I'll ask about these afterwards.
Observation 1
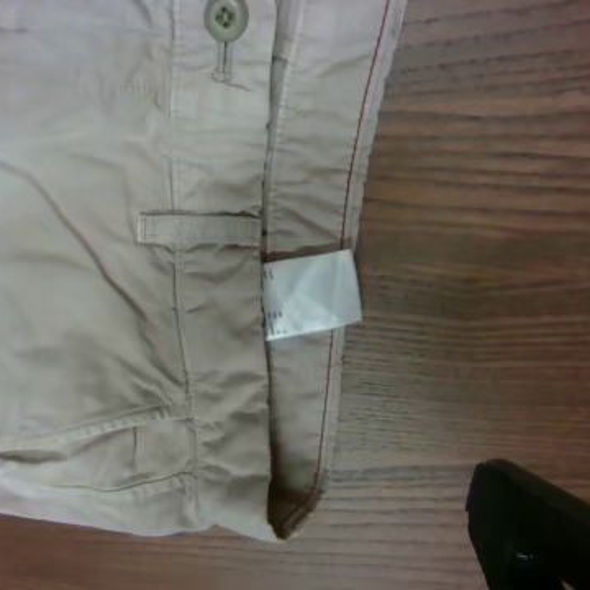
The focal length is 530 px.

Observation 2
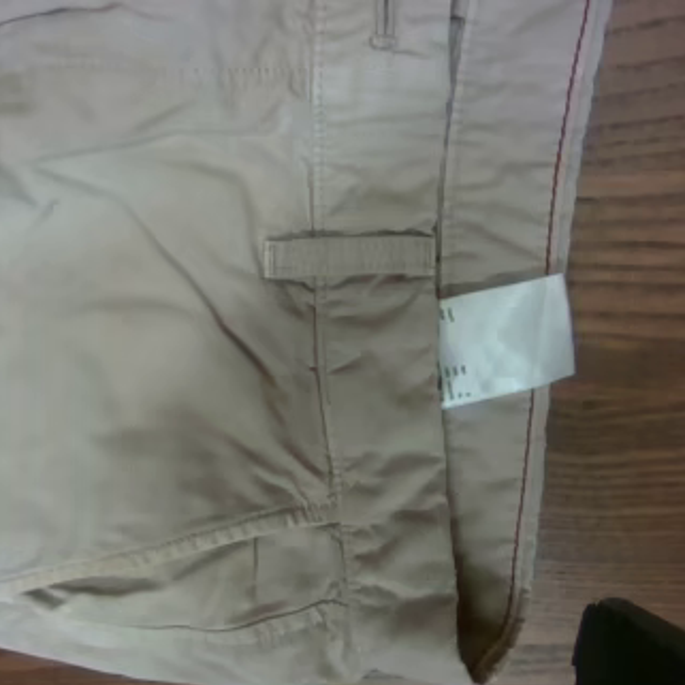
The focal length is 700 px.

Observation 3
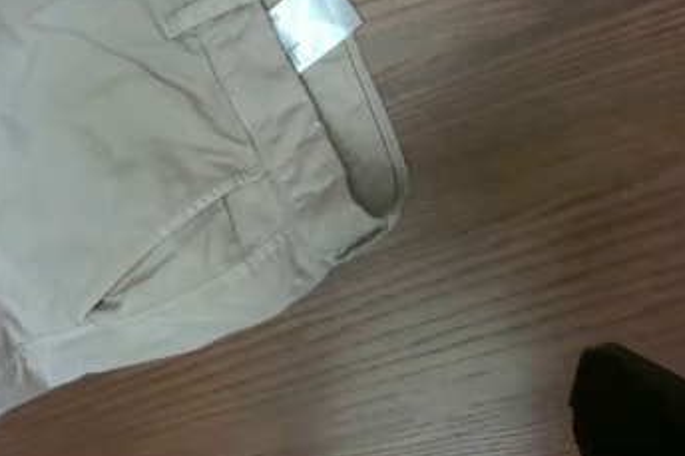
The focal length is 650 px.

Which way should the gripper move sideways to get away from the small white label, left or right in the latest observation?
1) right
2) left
2
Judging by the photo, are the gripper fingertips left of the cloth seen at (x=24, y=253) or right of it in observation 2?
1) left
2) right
2
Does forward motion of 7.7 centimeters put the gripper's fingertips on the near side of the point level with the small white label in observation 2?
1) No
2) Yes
2
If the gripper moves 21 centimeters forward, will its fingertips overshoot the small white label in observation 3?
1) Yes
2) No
2
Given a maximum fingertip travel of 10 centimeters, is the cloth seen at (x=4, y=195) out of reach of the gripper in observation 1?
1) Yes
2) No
1
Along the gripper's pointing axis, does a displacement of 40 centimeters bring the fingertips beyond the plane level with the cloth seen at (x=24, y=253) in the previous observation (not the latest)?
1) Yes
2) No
1
